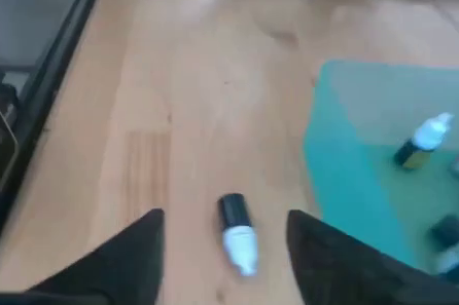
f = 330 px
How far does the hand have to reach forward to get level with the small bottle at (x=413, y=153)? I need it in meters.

Depth-wise, along the approach, the small bottle at (x=413, y=153) lies in front of the fingers by 0.139 m.

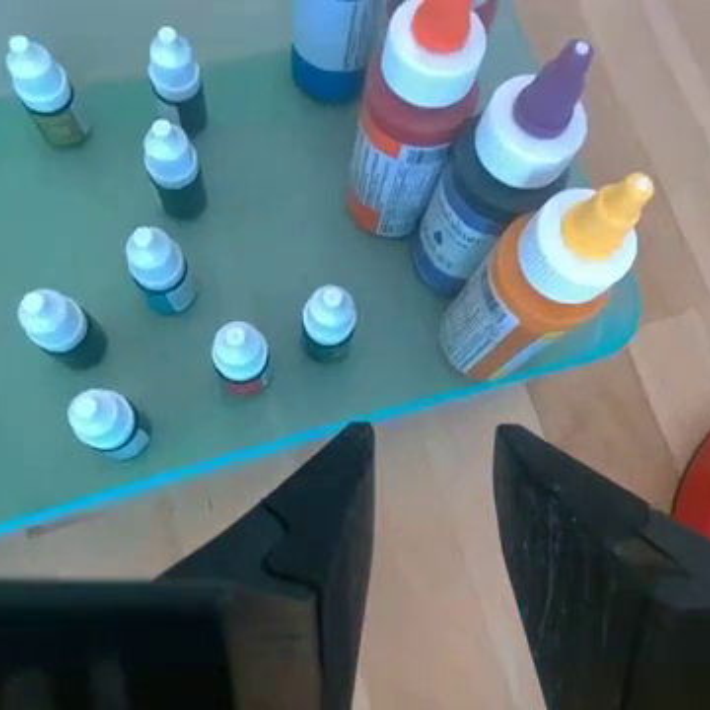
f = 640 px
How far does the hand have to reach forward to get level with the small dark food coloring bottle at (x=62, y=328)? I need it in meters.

Depth-wise, along the approach, the small dark food coloring bottle at (x=62, y=328) lies in front of the fingers by 0.092 m.

